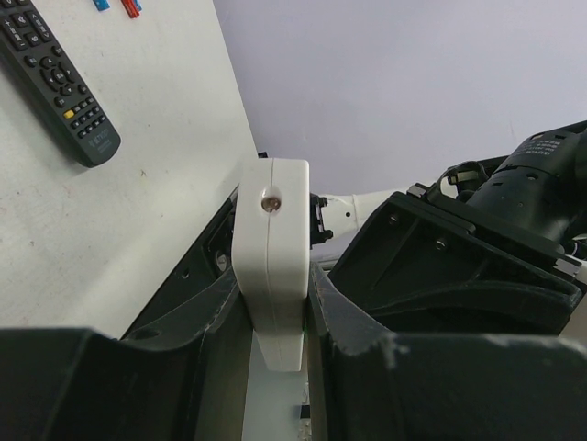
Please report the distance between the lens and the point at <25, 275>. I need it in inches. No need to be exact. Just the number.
9
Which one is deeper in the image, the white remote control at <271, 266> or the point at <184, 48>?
point at <184, 48>
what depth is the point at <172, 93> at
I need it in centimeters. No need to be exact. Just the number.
46
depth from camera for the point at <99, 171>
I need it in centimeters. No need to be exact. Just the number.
31
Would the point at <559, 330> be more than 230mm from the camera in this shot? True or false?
false
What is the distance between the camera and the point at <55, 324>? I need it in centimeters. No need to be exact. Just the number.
24
